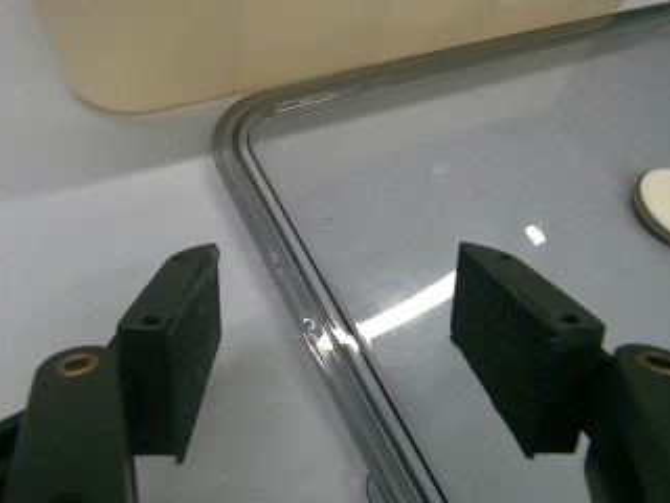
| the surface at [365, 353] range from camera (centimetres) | 12.4 |
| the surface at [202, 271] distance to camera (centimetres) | 8.1 |
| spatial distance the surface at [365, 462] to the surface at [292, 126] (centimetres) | 11.3 |
